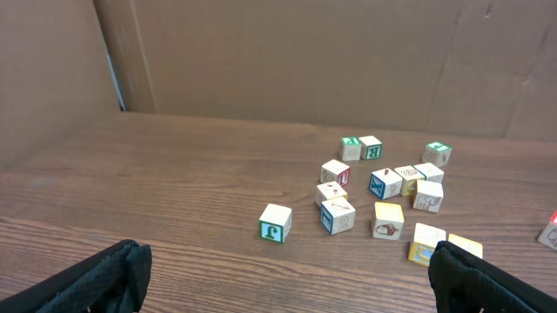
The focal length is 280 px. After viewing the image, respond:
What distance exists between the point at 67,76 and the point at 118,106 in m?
0.160

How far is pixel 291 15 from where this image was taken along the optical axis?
0.546 m

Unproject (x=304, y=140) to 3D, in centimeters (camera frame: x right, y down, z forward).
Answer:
(4.9, -3.3, 55.8)

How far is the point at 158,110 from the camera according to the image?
0.751 metres

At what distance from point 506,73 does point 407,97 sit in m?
0.167

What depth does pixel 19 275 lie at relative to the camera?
0.959ft

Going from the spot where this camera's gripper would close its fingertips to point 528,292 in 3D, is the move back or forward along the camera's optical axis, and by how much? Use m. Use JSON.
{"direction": "back", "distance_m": 0.033}

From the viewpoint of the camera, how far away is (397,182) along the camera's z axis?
1.262 feet

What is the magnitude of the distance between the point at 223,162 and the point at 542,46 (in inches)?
22.86

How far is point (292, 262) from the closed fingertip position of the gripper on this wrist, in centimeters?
22.4

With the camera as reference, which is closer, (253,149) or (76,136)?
(253,149)

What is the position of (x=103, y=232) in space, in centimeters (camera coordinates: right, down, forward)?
(-21.7, 9.3, 34.5)

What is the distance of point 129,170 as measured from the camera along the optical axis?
46.9 centimetres

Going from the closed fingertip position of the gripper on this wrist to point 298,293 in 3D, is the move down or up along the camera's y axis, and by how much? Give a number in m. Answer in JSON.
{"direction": "down", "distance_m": 0.098}

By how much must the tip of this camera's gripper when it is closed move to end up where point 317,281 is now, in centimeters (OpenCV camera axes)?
(3.9, 9.1, 18.8)

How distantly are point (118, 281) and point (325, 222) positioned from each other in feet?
0.938

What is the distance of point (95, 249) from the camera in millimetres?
321

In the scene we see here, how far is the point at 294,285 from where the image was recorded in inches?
11.01

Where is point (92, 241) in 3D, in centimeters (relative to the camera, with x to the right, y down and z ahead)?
(-22.2, 10.0, 33.2)

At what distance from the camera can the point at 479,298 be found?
0.233ft

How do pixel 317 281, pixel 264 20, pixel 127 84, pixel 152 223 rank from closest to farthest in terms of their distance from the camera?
pixel 317 281 → pixel 152 223 → pixel 264 20 → pixel 127 84

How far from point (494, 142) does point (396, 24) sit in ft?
0.972

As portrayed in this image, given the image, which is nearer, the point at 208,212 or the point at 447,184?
the point at 208,212

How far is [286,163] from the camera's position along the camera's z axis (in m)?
0.482

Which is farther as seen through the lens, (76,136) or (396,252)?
(76,136)

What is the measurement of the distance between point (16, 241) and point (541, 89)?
840mm

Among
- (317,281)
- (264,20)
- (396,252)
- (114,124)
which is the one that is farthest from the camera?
(114,124)
